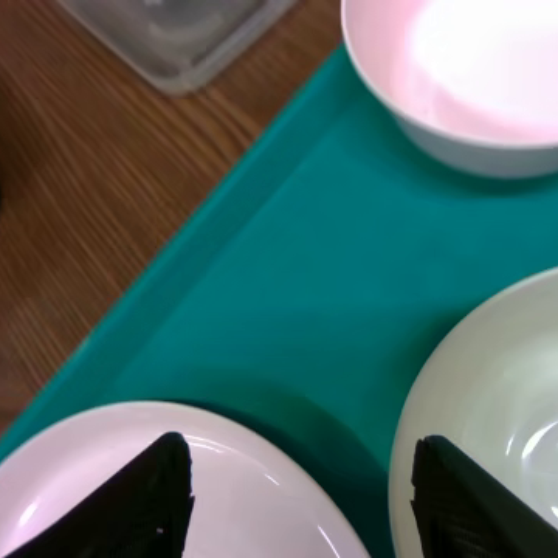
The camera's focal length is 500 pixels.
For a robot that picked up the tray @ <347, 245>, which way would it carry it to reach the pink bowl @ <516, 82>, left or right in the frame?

right

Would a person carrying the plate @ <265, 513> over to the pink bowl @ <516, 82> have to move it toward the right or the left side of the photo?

right

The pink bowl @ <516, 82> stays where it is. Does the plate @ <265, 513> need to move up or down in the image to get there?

up

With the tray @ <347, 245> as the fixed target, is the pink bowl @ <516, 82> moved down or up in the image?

down

